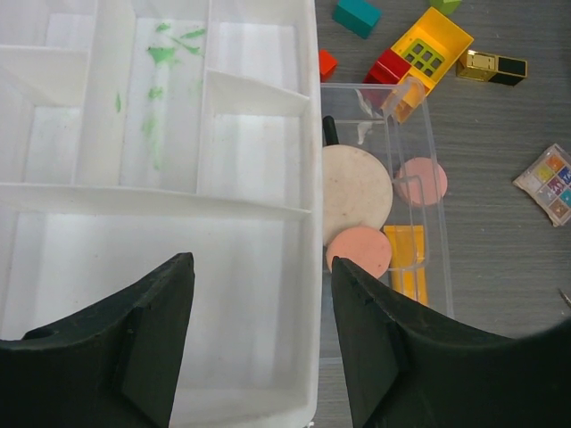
Which is further into the scene, the spot at (36, 324) or the large beige compact at (356, 191)? Use a full sentence.
Looking at the spot at (36, 324) and the large beige compact at (356, 191), the one further back is the large beige compact at (356, 191).
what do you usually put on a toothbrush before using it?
Toothpaste
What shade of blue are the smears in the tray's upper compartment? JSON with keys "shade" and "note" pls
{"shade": null, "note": "the smears are green, not blue"}
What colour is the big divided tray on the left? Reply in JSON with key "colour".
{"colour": "white"}
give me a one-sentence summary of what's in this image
Two dark gripper fingers hang over a white divided tray and a clear bin holding round discs, with colourful blocks and other small items on a grey wood-look surface.
